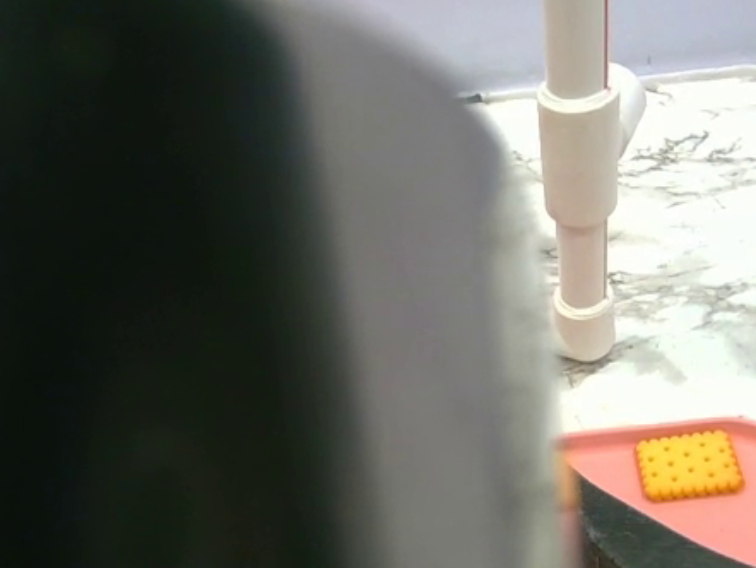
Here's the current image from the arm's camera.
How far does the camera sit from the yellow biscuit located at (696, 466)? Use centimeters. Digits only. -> 33.5
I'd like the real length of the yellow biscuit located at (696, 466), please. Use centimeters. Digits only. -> 4.6
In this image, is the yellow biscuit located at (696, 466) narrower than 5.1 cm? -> yes
